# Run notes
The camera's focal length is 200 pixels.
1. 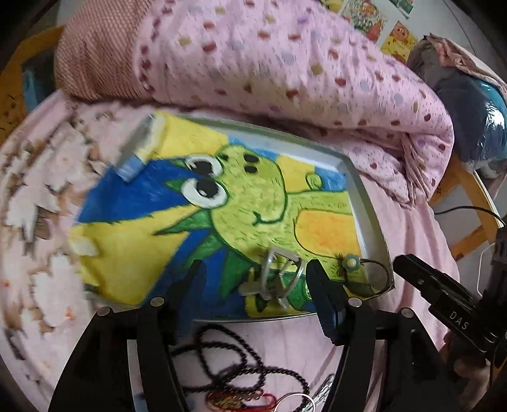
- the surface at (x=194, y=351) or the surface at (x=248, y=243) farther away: the surface at (x=248, y=243)
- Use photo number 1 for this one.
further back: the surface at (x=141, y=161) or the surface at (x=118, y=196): the surface at (x=141, y=161)
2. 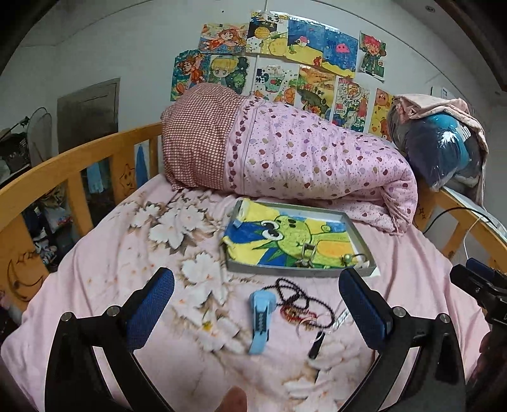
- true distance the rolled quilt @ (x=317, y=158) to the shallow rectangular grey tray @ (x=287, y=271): 346 millimetres
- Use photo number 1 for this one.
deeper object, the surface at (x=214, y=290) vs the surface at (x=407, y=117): the surface at (x=407, y=117)
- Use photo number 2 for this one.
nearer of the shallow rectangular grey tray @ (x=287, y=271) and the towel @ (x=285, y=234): the shallow rectangular grey tray
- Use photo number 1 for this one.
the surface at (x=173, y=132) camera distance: 240 millimetres
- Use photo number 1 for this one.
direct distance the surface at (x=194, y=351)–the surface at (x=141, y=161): 218 millimetres
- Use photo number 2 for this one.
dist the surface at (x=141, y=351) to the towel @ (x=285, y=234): 427 millimetres
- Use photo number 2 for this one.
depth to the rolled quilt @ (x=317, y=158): 543 millimetres
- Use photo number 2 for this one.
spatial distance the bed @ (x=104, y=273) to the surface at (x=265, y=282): 324 millimetres
